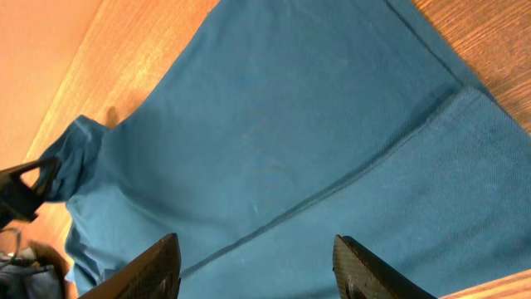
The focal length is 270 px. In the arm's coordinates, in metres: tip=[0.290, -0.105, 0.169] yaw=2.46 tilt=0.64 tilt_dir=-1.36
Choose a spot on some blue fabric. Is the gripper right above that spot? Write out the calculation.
Blue fabric: pixel (318, 129)
Spot straight below the gripper: (359, 179)
Gap right in the image ≈ -0.041 m
Gap up in the image ≈ 0.046 m
Image right, in the arm's axes = (cos(yaw), sin(yaw)) = (cos(2.46), sin(2.46)) = (-0.777, 0.630)
Image up, in the arm's axes = (-sin(yaw), cos(yaw)) = (-0.630, -0.777)
Move = gap right · image right + gap up · image up = -0.041 · (-0.777, 0.630) + 0.046 · (-0.630, -0.777) = (0.003, -0.062) m
Target = tip + move = (0.290, -0.105) + (0.003, -0.062) = (0.293, -0.167) m
Length of the move = √(0.003² + (-0.062)²) = 0.062 m
Lined up (within 0.02 m)? 0.062 ≥ 0.02, so no
